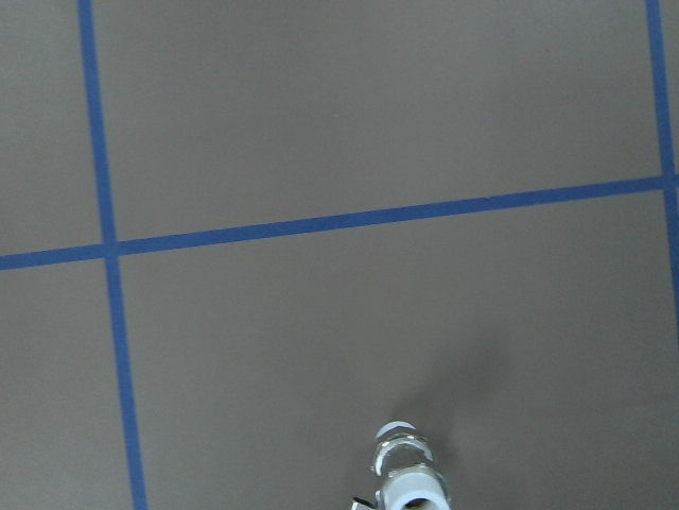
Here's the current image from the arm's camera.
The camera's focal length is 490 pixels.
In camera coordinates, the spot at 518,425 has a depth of 34.2 cm.
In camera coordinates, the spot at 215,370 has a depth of 33.3 cm.
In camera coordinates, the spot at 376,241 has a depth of 33.0 cm.
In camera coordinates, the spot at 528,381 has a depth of 34.0 cm.
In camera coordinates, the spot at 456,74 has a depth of 32.5 cm.
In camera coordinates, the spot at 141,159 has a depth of 32.2 cm.
